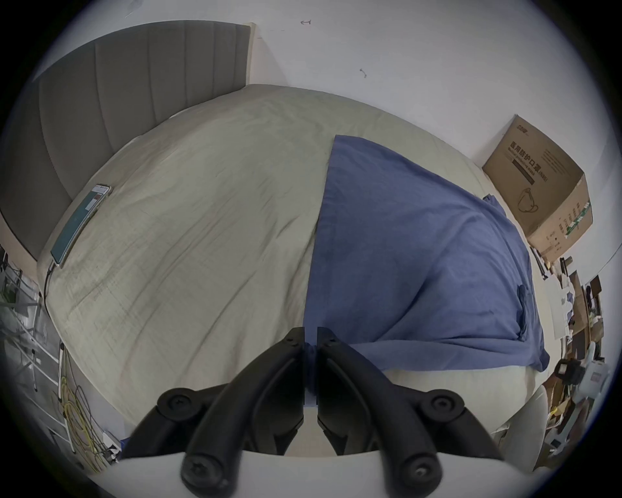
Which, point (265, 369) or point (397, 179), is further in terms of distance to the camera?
point (397, 179)

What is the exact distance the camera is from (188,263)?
0.146m

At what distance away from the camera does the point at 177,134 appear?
0.922 feet

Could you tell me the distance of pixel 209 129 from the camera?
0.302 meters

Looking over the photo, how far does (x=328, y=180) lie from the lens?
0.819ft

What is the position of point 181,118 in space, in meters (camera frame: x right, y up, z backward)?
(-0.369, 0.374, -0.345)

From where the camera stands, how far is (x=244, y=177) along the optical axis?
22.5 centimetres

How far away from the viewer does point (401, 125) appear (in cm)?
59.6

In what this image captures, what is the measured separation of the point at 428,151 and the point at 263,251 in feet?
2.108

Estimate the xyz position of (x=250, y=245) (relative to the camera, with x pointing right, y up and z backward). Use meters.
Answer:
(-0.058, 0.004, -0.171)

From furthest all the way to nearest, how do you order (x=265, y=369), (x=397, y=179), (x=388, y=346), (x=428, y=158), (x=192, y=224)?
1. (x=428, y=158)
2. (x=397, y=179)
3. (x=192, y=224)
4. (x=388, y=346)
5. (x=265, y=369)

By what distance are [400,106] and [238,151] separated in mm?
920

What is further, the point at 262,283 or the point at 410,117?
the point at 410,117

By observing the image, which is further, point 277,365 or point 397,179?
point 397,179

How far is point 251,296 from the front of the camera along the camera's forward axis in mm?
143

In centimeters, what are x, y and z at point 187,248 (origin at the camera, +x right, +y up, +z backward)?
(-12.1, 0.2, -15.4)

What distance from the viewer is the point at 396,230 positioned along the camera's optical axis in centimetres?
21.8

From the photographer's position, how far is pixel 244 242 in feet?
0.561

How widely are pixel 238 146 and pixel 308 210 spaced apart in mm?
187

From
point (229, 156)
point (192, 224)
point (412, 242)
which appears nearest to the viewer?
point (192, 224)

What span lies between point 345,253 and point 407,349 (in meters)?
0.109

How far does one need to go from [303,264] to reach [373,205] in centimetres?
13.5
